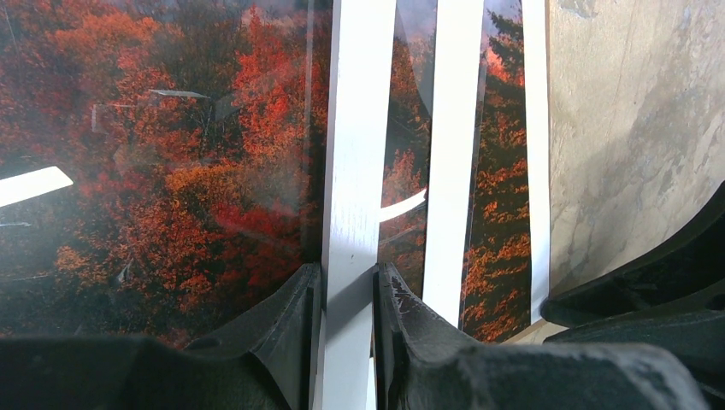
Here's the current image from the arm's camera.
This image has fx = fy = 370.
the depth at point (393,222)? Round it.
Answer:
0.17 metres
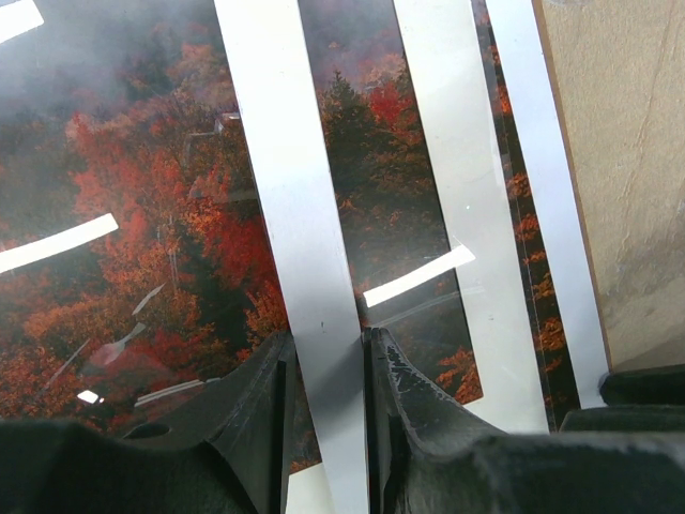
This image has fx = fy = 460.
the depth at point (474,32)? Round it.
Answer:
0.15 metres
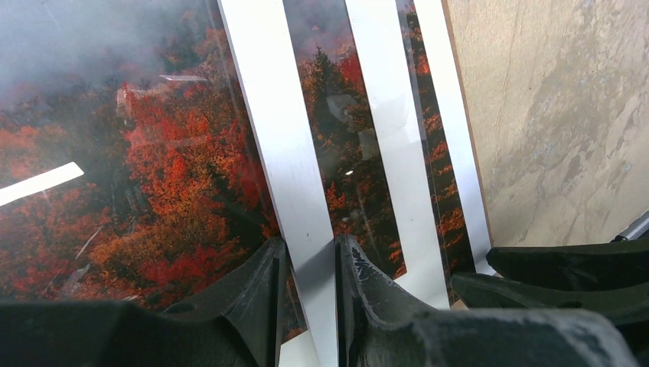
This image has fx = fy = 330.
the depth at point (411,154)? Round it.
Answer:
0.17 metres
